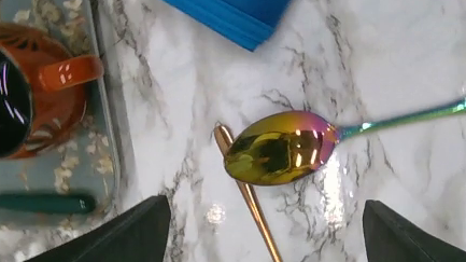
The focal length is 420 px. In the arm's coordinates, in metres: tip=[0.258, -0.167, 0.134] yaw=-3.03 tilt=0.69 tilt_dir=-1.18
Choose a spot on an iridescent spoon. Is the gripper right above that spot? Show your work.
Iridescent spoon: pixel (290, 143)
Going straight down, the gripper lands at: (305, 154)
Gap right in the picture ≈ -0.008 m
Gap up in the picture ≈ 0.006 m
Picture right, in the arm's axes = (cos(yaw), sin(yaw)) = (cos(-3.03), sin(-3.03)) = (-0.994, -0.111)
Picture up, in the arm's axes = (-sin(yaw), cos(yaw)) = (0.111, -0.994)
Move = gap right × picture right + gap up × picture up = -0.008 × (-0.994, -0.111) + 0.006 × (0.111, -0.994) = (0.009, -0.005) m
New position = tip + move = (0.258, -0.167) + (0.009, -0.005) = (0.267, -0.172) m
Distance to move = √(0.009² + (-0.005)²) = 0.010 m
Lined up (within 0.02 m)? 0.010 < 0.02, so yes
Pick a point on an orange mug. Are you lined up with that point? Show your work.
Orange mug: pixel (10, 93)
Going straight down, the gripper lands at: (305, 154)
Gap right in the picture ≈ -0.196 m
Gap up in the picture ≈ 0.032 m
Picture right, in the arm's axes = (cos(yaw), sin(yaw)) = (cos(-3.03), sin(-3.03)) = (-0.994, -0.111)
Picture up, in the arm's axes = (-sin(yaw), cos(yaw)) = (0.111, -0.994)
Move = gap right × picture right + gap up × picture up = -0.196 × (-0.994, -0.111) + 0.032 × (0.111, -0.994) = (0.198, -0.010) m
New position = tip + move = (0.258, -0.167) + (0.198, -0.010) = (0.456, -0.177) m
Distance to move = √(0.198² + (-0.010)²) = 0.198 m
Lined up (within 0.02 m)? 0.198 ≥ 0.02, so no
